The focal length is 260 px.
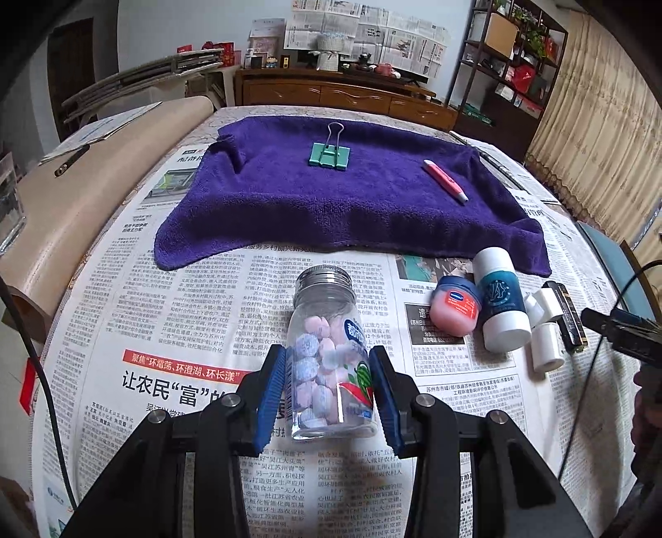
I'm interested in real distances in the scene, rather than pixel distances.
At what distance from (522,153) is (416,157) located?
2.77m

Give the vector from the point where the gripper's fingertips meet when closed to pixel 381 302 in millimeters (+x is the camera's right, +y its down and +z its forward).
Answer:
(36, -25, 32)

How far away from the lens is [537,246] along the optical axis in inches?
7.46

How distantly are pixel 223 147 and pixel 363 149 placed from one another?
186mm

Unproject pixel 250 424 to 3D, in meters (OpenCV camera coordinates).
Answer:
(-0.022, 0.040, 0.065)

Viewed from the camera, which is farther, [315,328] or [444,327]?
[444,327]

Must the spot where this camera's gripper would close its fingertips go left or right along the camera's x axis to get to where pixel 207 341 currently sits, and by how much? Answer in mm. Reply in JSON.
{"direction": "left", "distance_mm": 69}

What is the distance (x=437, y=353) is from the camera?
5.71 inches

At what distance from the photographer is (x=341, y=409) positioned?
0.08m

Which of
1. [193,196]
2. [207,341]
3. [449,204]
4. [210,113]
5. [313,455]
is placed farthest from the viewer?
[210,113]

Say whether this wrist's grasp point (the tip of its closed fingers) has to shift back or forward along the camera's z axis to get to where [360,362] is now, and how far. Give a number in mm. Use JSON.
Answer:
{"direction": "back", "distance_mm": 36}

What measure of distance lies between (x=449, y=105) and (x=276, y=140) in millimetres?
2311

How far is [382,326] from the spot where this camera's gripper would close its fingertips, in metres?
0.04

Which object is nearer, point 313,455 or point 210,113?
point 313,455

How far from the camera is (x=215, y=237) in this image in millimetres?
169

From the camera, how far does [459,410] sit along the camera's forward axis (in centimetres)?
12.3

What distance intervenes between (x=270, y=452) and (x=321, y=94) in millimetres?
2110

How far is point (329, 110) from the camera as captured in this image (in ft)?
1.43

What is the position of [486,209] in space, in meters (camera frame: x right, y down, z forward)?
(0.197, -0.097, 0.258)

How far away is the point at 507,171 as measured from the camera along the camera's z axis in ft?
1.23

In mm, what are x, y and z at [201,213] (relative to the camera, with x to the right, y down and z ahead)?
(-87, -52, 157)

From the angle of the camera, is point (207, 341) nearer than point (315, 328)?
No

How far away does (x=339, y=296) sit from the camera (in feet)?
0.36

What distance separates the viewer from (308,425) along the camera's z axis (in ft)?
0.27

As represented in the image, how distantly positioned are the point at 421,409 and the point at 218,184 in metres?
0.20

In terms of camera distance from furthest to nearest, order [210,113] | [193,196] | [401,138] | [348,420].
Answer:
[210,113], [401,138], [193,196], [348,420]

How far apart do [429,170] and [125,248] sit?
34.1cm
